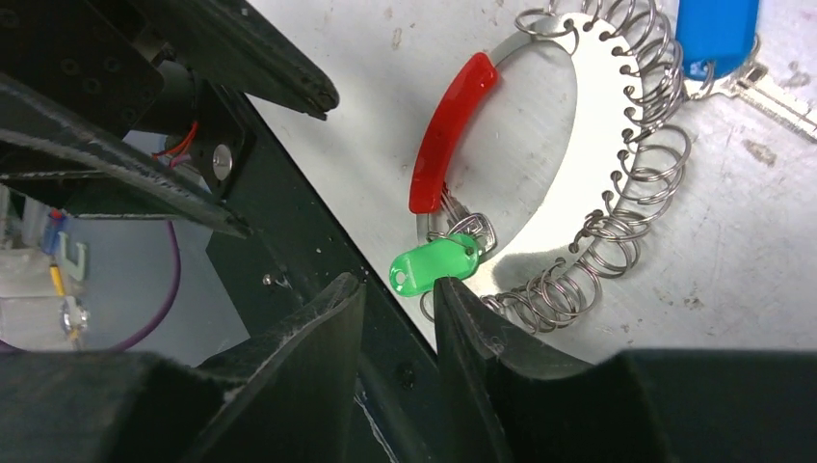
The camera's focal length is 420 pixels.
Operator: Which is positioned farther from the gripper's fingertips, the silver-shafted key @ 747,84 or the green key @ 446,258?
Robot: The silver-shafted key.
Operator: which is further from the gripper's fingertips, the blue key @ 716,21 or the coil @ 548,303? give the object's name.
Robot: The blue key.
